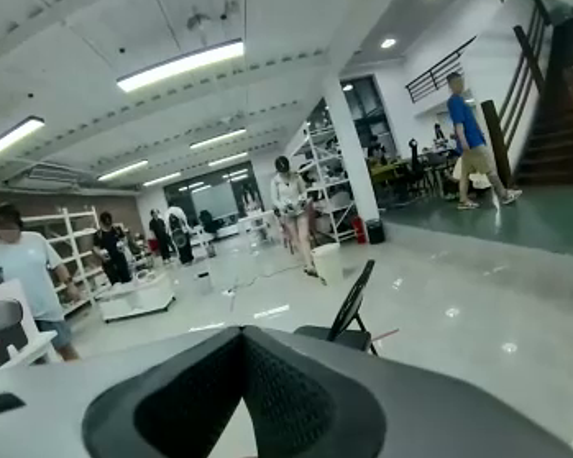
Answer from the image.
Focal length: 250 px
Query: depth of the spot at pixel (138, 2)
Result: Roughly 1.25 meters.
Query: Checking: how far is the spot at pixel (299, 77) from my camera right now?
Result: Roughly 3.75 meters.
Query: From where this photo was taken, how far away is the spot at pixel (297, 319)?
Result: Roughly 2.18 meters.
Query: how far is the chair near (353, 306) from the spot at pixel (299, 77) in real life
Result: Roughly 4.06 meters.
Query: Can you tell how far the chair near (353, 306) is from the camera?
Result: Roughly 0.78 meters.
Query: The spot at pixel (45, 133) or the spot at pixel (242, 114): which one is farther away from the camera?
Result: The spot at pixel (242, 114).
